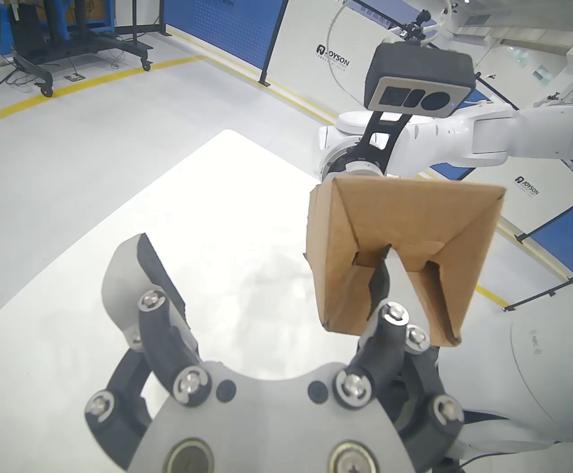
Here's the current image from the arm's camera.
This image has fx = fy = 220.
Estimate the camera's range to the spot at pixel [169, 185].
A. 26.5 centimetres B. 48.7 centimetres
B
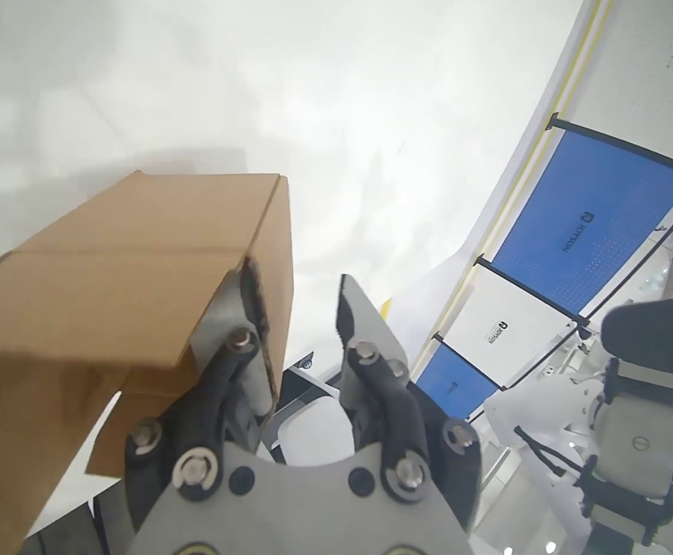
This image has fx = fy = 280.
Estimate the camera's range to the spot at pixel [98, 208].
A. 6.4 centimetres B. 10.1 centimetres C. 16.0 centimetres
B
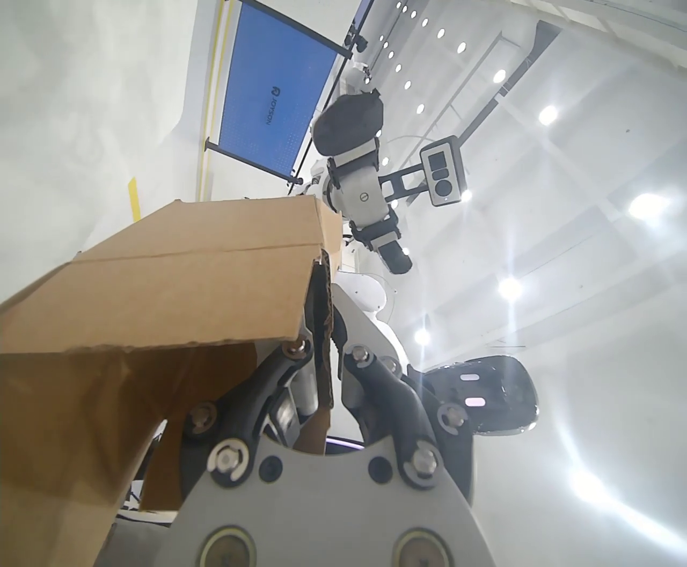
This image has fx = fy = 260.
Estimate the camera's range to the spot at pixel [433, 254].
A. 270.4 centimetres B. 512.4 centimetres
B
